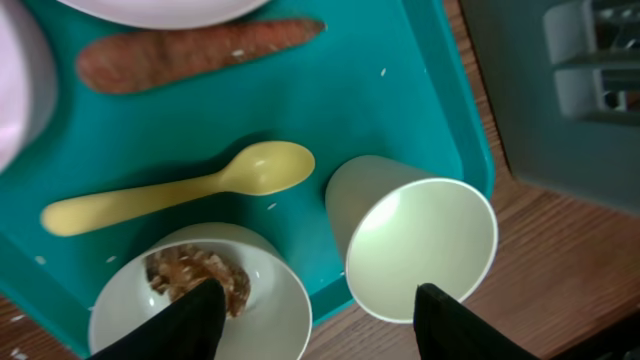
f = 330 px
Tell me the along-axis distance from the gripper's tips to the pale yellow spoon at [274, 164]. Approx. 10.9 cm.
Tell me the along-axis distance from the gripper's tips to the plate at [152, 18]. Approx. 10.3 cm.
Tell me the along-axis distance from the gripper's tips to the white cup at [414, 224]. Approx. 9.4 cm.
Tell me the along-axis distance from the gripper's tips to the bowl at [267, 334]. Approx. 8.1 cm.
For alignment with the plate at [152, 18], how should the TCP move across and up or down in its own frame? Left: 8.1 cm and up: 7.4 cm.
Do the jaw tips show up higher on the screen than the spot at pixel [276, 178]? No.
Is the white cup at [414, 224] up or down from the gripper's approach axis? Down.
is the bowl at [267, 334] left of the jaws Yes.
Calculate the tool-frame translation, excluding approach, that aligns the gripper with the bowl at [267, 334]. Left: 3.6 cm and down: 11.9 cm.
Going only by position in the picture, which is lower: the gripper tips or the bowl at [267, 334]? The bowl at [267, 334].
